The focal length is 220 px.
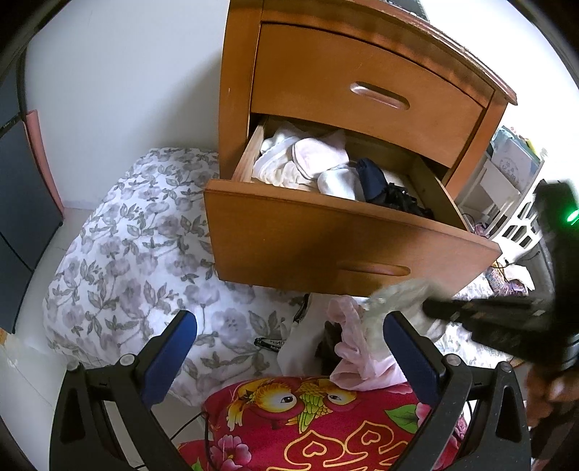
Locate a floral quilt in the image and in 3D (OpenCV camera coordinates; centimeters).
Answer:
(138, 232), at (-35.2, -3.7, 43.3)

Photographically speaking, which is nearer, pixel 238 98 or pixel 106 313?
pixel 238 98

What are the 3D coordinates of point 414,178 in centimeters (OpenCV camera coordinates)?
(29.2, -16.3, 44.0)

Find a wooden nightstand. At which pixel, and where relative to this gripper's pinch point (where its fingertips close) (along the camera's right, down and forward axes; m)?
(246, 73), offset (-0.054, -0.261, 0.087)

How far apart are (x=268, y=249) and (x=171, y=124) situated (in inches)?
26.92

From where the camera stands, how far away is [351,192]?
32.9cm

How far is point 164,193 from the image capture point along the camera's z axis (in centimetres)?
52.0

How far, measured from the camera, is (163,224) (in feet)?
1.506

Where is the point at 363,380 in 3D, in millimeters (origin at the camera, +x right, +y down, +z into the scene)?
(85, 151, 211)

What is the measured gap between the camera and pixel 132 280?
362 mm

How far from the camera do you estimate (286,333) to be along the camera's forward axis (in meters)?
0.356

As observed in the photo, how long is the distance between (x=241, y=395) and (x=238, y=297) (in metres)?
0.194

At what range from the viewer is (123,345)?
28.6 centimetres

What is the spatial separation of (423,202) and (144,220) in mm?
640

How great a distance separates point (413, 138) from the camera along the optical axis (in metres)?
0.291

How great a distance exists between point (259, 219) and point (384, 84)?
0.850ft

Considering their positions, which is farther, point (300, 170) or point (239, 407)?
point (300, 170)

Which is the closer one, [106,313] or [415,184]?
[106,313]

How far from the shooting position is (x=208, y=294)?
1.257 feet
